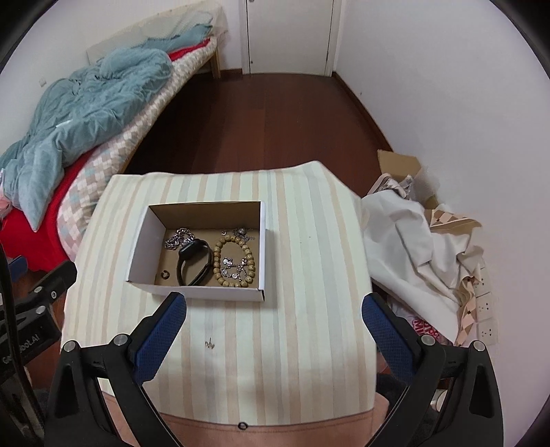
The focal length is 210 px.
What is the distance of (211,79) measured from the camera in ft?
5.586

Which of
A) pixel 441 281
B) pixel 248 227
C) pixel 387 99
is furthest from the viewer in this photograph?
pixel 387 99

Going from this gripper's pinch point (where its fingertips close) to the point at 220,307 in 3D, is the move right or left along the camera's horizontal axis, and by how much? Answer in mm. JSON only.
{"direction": "left", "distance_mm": 76}

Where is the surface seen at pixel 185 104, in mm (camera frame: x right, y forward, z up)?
(-727, 1406, 1069)

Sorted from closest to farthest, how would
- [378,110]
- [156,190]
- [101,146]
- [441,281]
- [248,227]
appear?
1. [248,227]
2. [156,190]
3. [101,146]
4. [441,281]
5. [378,110]

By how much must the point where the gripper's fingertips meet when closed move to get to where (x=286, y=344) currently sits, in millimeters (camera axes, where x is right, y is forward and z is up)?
(17, 126, -111)

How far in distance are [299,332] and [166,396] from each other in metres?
0.221

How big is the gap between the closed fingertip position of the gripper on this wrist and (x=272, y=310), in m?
0.165

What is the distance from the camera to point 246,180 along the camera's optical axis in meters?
0.391

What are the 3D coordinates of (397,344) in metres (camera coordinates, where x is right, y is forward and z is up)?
(0.051, 0.067, -0.045)

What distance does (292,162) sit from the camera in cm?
104.7

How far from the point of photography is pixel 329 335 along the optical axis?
0.260 meters

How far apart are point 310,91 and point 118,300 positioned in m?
1.923

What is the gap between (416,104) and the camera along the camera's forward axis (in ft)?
2.308

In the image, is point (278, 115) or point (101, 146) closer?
point (101, 146)

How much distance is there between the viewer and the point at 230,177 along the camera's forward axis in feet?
1.295

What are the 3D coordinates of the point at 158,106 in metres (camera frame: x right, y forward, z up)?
(-0.471, 0.661, 0.523)

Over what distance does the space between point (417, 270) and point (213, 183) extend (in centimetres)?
62.1

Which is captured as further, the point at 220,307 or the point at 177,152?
the point at 177,152

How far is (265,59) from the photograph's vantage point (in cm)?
160.4

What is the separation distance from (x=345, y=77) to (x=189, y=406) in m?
2.278

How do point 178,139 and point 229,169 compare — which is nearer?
point 229,169

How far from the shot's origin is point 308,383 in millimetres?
228

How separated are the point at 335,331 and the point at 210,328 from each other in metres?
0.173

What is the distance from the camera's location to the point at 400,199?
648 millimetres

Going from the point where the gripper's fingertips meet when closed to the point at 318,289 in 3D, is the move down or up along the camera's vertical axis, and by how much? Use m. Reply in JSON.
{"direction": "down", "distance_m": 0.044}

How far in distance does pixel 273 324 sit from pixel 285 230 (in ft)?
0.485
